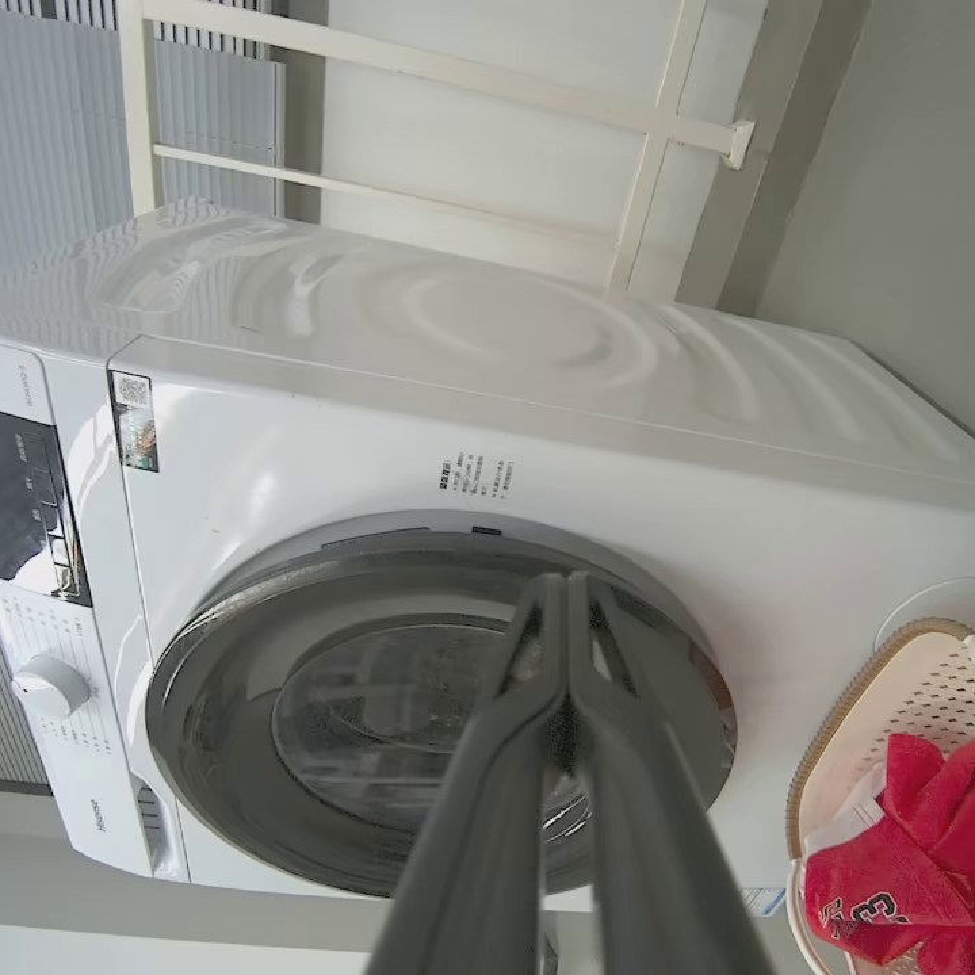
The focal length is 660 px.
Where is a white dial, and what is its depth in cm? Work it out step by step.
Position in the image: (46, 688)
Opposite edges: (28, 661), (71, 713)
Size in the image = √((71 - 28)² + (713 - 661)²) = 67 px
True size ≈ 5.5 cm
Depth = focal length · true size / size in the image = 660 · 5.5 / 67 = 54.2 cm
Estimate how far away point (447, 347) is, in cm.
51.9
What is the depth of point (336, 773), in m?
0.610
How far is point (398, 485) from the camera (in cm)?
43.8
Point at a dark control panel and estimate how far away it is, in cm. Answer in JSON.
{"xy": [10, 501], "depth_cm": 45.9}
